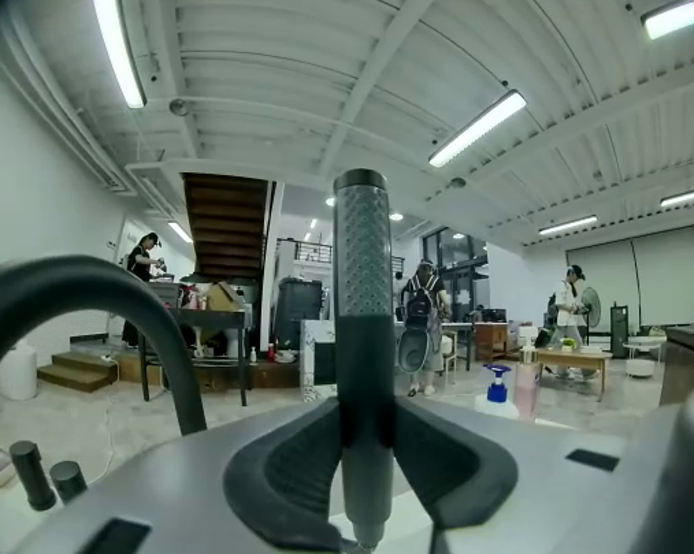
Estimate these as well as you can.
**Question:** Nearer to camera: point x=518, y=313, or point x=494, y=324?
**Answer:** Point x=494, y=324.

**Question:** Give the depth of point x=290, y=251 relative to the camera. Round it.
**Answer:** Around 12 feet.

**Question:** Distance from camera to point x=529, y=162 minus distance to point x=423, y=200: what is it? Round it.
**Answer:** Around -4 feet.

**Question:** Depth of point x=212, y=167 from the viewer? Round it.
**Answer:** Around 7 feet.

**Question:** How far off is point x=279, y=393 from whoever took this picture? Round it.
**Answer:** Around 6 feet.

